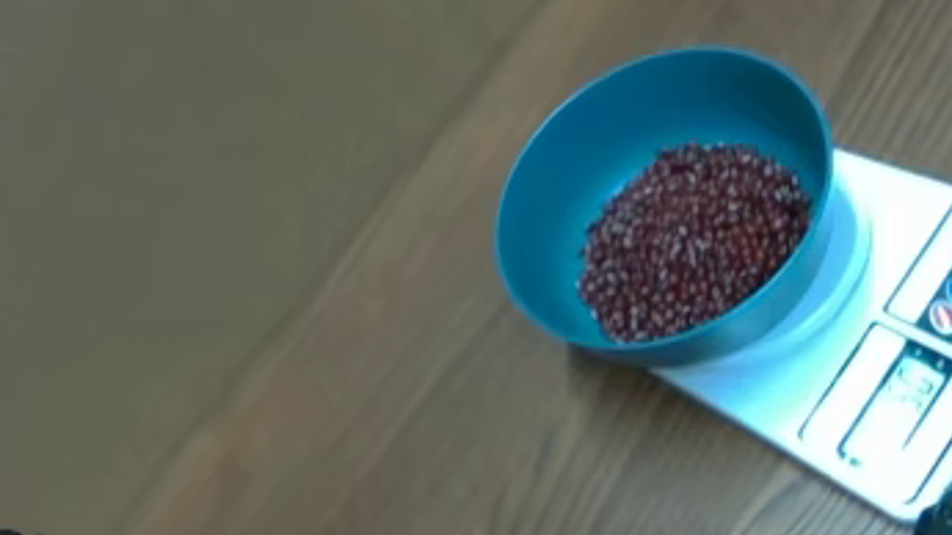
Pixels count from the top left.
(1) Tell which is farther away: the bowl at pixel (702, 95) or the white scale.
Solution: the bowl
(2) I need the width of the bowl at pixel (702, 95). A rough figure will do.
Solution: 6 in
